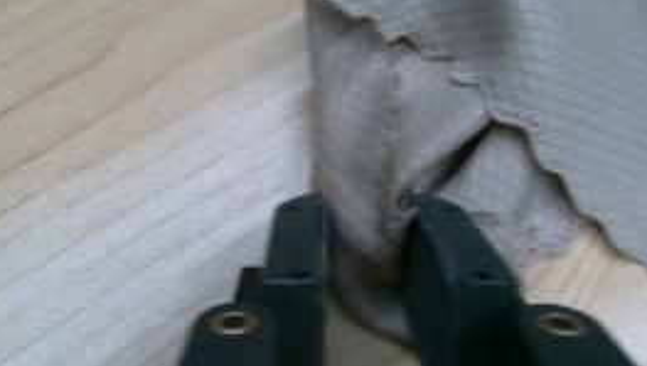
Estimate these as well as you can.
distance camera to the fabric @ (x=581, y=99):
11.4 centimeters
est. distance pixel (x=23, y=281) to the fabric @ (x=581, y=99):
12.2 centimeters
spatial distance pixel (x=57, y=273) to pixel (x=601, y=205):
11.1 centimeters
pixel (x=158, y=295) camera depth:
10.9 centimeters
